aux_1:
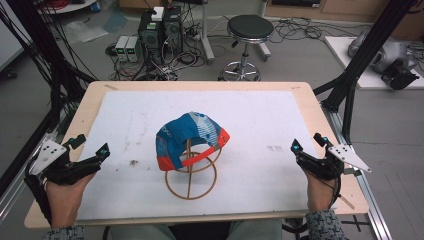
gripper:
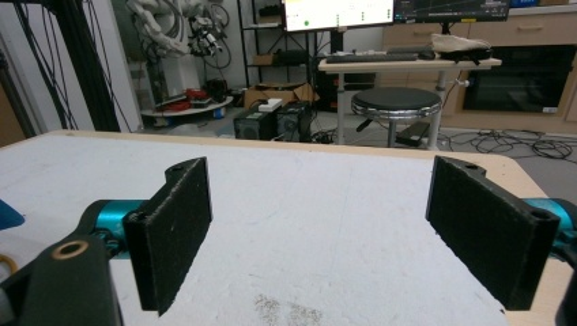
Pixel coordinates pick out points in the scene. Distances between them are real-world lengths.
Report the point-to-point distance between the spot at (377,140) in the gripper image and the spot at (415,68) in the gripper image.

Going straight from the spot at (377,140) in the gripper image to the spot at (415,68) in the gripper image covers 0.94 meters.

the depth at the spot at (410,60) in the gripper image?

The camera is separated from the spot at (410,60) in the gripper image by 1.42 meters.

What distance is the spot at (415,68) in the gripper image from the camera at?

Relative to the camera, the spot at (415,68) in the gripper image sits at a depth of 1.35 meters.

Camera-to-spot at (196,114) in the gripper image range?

The distance from the camera to the spot at (196,114) in the gripper image comes out to 3.19 meters.

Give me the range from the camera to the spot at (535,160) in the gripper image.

Measured from the camera, the spot at (535,160) in the gripper image is 1.81 meters away.

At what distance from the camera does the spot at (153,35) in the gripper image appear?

Seen from the camera, the spot at (153,35) in the gripper image lies at a depth of 2.59 meters.

